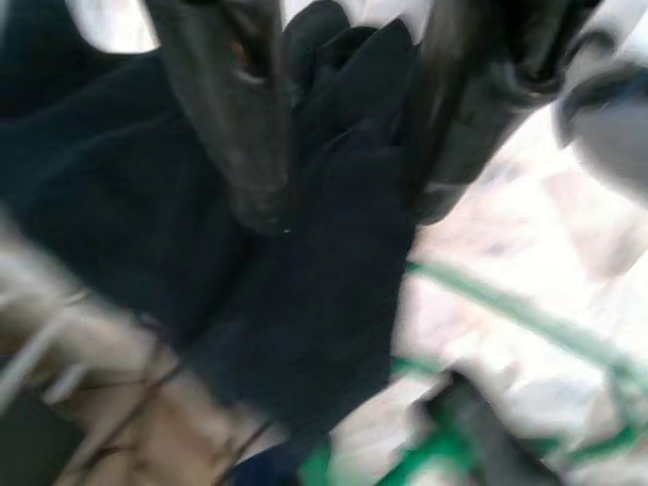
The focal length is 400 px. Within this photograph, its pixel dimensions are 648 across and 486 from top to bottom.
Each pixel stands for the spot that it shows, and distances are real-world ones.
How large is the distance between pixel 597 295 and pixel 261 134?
109.1 cm

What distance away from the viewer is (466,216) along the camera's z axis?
0.885m

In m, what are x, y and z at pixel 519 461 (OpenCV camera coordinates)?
(0.085, 0.091, 0.175)

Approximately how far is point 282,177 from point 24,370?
0.879 m

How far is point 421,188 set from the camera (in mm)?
79

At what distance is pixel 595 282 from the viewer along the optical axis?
3.021 ft

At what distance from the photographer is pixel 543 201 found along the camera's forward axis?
843 mm

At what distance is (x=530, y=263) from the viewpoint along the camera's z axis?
0.922m

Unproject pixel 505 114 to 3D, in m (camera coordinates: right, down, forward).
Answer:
(0.028, -0.021, 0.063)

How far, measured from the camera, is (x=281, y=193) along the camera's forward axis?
0.079 m

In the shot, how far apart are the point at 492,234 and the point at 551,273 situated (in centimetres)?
17.5

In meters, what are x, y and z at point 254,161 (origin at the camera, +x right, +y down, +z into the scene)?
(-0.012, -0.015, 0.068)

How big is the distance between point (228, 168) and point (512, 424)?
18.1 centimetres

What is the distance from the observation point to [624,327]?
97.1 cm

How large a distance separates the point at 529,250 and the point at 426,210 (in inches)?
36.45

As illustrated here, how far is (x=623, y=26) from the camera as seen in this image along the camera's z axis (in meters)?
0.623

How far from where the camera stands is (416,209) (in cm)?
9.0
